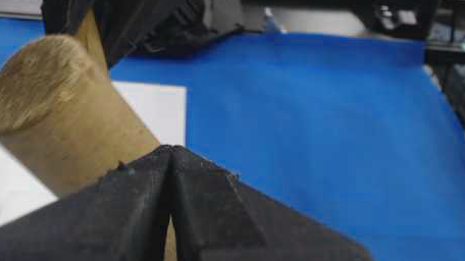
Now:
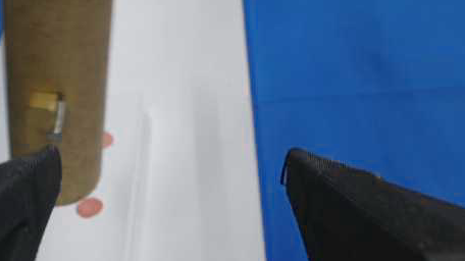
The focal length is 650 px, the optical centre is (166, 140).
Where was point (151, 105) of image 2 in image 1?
hidden
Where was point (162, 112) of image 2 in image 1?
hidden
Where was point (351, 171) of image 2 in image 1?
on the gripper
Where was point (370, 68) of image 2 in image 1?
[298, 204]
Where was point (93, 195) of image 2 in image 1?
out of view
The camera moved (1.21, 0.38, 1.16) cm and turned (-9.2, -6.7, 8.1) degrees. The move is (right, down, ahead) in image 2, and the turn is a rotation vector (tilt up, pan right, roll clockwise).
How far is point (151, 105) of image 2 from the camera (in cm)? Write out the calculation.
Same point in image 1: hidden, so can't triangulate
Estimated depth ≈ 52.0 cm
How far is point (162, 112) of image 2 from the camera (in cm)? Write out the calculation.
Same point in image 1: hidden, so can't triangulate
Estimated depth ≈ 51.3 cm
